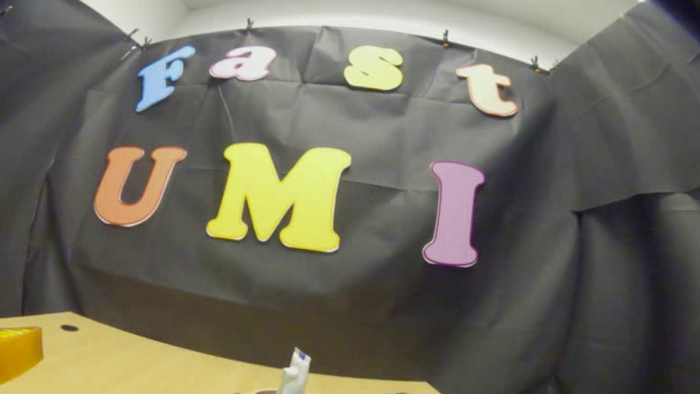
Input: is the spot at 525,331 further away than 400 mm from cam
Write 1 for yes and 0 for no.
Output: 1
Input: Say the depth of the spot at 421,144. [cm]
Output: The depth is 88.4 cm.
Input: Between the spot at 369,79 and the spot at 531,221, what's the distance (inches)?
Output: Somewhere around 28.5 in.
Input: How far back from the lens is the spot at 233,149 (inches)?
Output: Somewhere near 33.1 in.
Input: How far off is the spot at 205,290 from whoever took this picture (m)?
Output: Roughly 0.669 m.
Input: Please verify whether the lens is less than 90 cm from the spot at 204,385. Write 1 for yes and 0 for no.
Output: 1
